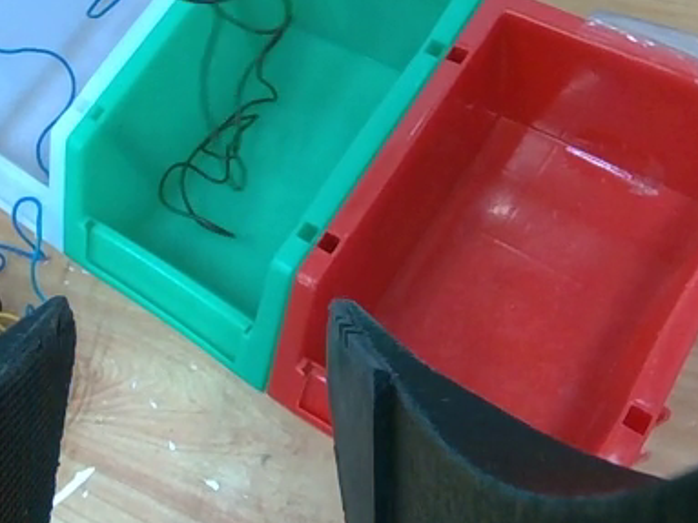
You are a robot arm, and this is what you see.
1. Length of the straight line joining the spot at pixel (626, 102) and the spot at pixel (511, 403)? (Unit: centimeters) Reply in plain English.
Approximately 12.7 centimetres.
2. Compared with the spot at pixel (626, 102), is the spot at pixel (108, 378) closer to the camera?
no
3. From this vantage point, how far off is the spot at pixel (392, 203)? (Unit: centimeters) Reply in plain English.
Its depth is about 30.5 centimetres.
